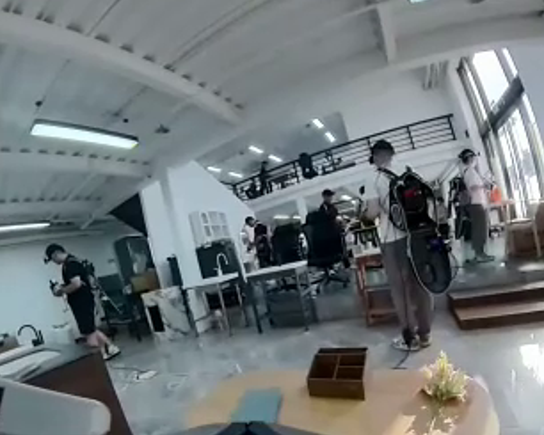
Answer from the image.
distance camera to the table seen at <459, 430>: 0.4 metres.
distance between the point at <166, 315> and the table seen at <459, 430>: 3.9 metres.
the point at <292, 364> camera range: 2.0 metres.
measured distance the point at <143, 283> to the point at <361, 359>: 4.4 metres.
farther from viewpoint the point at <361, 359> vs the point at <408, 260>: The point at <408, 260>.
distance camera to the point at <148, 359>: 2.7 metres.
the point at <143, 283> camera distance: 4.3 metres.
